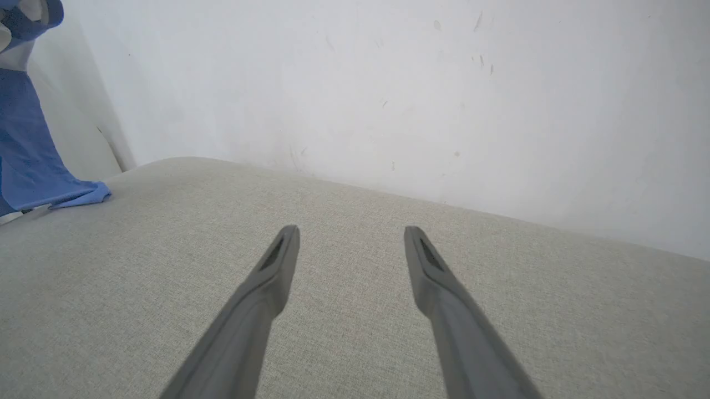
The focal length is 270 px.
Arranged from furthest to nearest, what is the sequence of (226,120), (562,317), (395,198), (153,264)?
(226,120)
(395,198)
(153,264)
(562,317)

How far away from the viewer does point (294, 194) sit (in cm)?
44.3

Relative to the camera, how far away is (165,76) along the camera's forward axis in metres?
0.755

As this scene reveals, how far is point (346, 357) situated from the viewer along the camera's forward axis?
0.210 m

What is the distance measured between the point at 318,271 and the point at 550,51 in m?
0.463

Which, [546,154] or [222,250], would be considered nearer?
[222,250]

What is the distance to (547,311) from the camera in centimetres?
25.1

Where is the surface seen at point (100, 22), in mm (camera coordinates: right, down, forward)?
(-736, -514, 757)

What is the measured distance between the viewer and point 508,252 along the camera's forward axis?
0.327 meters

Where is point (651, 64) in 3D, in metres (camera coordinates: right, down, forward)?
(0.422, -0.189, 0.361)

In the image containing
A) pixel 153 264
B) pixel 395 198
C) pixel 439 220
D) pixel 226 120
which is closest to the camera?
pixel 153 264

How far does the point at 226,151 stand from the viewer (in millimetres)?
793

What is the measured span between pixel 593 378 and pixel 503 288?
9.4 cm

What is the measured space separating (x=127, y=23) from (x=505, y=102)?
0.964 m

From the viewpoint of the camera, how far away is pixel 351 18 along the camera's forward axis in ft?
1.622

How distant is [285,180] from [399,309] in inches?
12.85

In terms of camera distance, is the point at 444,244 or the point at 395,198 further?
the point at 395,198

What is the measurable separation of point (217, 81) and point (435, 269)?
0.773 m

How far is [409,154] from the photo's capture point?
0.576m

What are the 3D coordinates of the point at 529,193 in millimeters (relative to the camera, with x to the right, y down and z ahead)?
(335, -9, 515)

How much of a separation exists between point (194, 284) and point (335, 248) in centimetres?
14.7

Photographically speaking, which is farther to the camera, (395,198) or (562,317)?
(395,198)

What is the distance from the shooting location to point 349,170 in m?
0.654
